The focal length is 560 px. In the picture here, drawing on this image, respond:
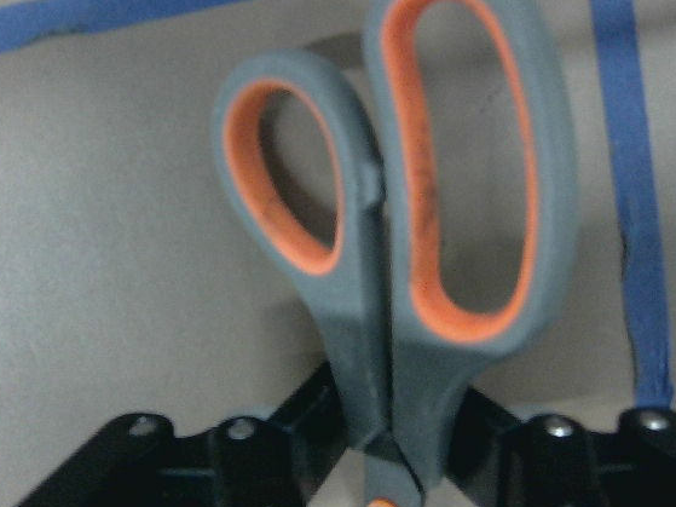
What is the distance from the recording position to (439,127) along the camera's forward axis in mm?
150

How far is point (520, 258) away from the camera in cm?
15.6

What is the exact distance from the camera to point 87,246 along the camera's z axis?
0.512 feet

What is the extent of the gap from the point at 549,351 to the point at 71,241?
137 mm

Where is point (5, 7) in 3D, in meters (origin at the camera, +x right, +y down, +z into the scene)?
(-0.088, -0.065, 0.146)

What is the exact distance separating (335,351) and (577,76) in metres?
0.10

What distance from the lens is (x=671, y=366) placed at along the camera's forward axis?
0.16 meters

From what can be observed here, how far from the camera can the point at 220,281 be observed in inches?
6.17

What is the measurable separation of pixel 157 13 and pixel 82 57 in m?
0.02

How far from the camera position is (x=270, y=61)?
0.451 feet

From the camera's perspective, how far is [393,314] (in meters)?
0.13

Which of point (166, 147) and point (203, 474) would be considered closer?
point (203, 474)

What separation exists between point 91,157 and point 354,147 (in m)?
0.07

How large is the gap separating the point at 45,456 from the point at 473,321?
0.434 feet

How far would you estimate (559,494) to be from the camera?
0.09m

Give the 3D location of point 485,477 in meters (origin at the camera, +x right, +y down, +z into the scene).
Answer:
(0.031, 0.048, 0.120)

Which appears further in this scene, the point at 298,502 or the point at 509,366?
the point at 509,366

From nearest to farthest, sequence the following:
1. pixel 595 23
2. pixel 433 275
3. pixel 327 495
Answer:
pixel 433 275
pixel 595 23
pixel 327 495

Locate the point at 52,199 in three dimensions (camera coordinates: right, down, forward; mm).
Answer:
(-79, -15, 154)

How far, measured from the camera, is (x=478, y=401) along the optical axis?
0.13 m

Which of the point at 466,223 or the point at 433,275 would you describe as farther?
the point at 466,223

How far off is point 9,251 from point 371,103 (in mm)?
109

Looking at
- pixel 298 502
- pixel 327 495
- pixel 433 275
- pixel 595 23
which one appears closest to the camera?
pixel 298 502
